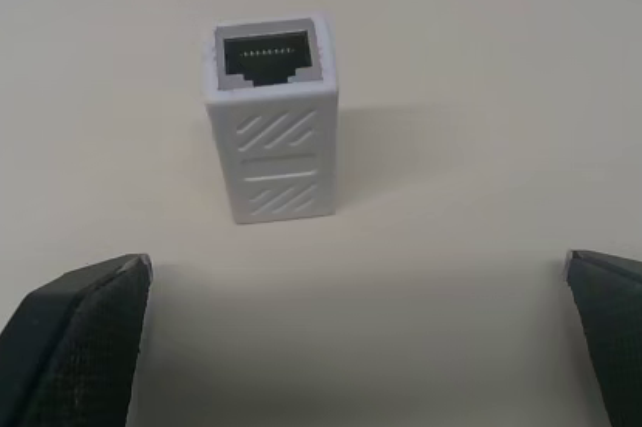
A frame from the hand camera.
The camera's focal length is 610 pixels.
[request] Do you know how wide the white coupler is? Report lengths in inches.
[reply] It's about 0.7 inches across.
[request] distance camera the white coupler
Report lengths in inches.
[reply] Its depth is about 3.6 inches.
